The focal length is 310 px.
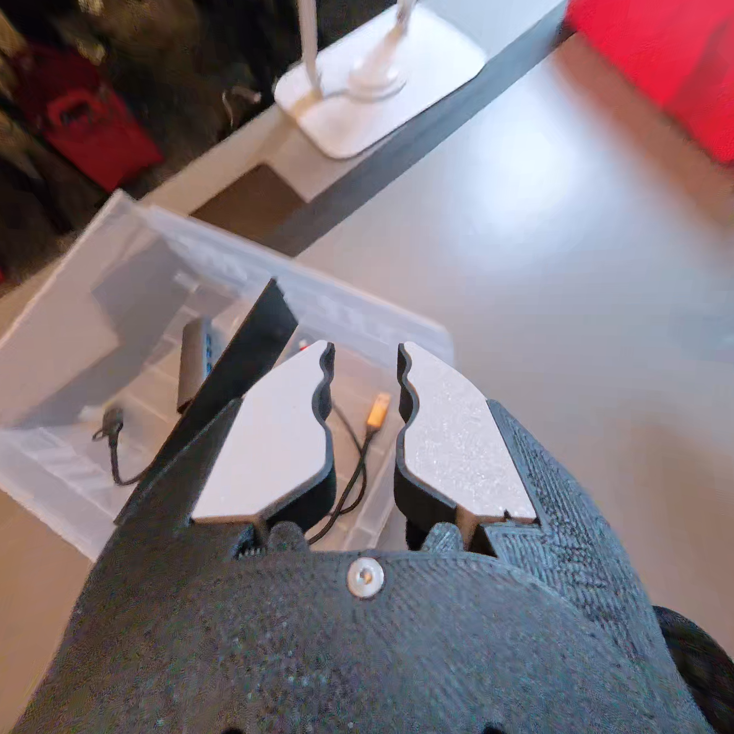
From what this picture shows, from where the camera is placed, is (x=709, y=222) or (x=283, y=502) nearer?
(x=283, y=502)

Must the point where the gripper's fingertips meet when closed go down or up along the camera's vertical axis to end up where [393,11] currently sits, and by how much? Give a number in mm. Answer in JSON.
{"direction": "up", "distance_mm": 459}

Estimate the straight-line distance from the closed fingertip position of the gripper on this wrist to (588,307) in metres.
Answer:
0.249

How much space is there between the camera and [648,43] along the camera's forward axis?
0.306 metres

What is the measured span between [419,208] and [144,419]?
1.155 ft

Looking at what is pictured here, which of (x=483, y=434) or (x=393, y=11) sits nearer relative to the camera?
(x=483, y=434)

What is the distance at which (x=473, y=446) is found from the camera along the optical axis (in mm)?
79

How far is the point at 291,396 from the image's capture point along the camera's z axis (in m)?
0.095

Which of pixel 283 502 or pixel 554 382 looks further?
pixel 554 382

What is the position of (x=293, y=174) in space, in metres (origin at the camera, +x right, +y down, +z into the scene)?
(-0.087, -0.225, 0.360)

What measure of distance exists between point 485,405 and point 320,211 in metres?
0.323

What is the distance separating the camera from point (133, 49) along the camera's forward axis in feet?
5.205

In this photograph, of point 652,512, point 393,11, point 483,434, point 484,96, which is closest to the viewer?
point 483,434

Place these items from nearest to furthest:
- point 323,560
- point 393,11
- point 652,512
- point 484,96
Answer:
point 323,560, point 652,512, point 484,96, point 393,11

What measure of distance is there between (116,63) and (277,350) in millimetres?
2328

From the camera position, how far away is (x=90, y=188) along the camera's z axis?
4.536ft

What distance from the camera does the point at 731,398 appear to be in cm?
24.9

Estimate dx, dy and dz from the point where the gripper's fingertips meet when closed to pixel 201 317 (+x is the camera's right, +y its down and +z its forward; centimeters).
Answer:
(-17.2, -4.3, 17.6)

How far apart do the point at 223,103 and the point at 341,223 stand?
1.638 m

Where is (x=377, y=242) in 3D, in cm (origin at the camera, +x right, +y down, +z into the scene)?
(1.1, -13.2, 32.5)

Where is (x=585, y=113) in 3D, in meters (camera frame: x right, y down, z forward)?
(0.238, -0.276, 0.336)

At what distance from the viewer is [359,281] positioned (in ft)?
1.034

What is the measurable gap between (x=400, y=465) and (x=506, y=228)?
1.043ft

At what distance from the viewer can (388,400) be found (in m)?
0.272

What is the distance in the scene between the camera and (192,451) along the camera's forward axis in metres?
0.076

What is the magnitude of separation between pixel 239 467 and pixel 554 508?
0.070 m

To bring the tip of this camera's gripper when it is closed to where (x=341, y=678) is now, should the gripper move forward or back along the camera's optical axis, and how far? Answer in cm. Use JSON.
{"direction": "back", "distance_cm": 10.4}
